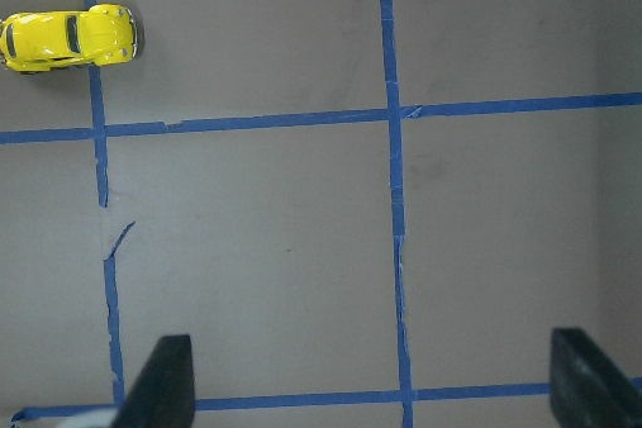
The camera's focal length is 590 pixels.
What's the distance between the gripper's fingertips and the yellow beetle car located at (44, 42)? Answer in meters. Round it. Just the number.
0.39
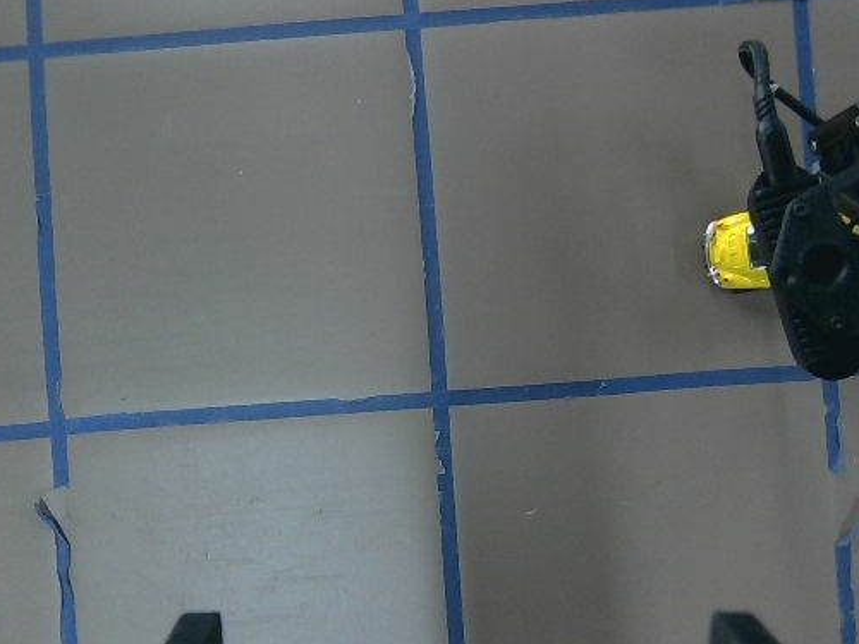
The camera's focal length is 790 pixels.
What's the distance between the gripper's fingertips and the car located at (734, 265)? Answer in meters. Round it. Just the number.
0.38
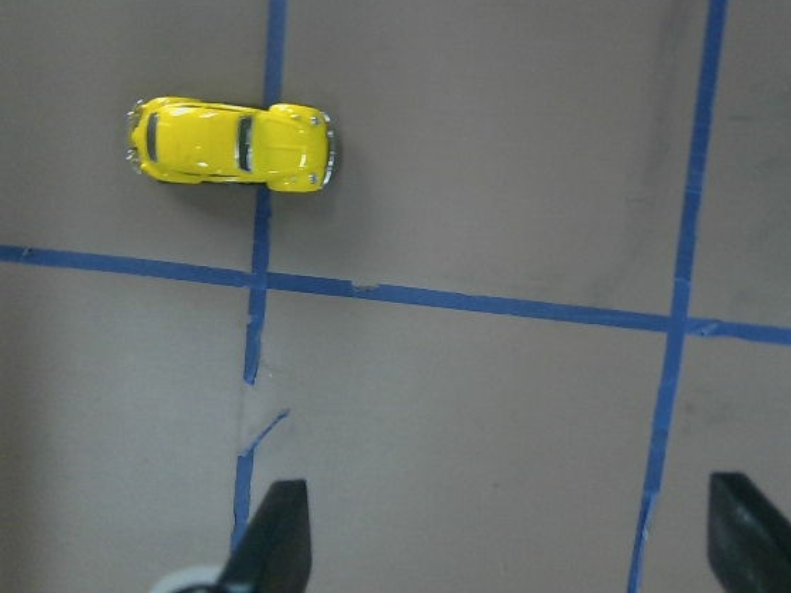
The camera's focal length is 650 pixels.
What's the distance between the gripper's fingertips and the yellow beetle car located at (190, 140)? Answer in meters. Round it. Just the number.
0.26
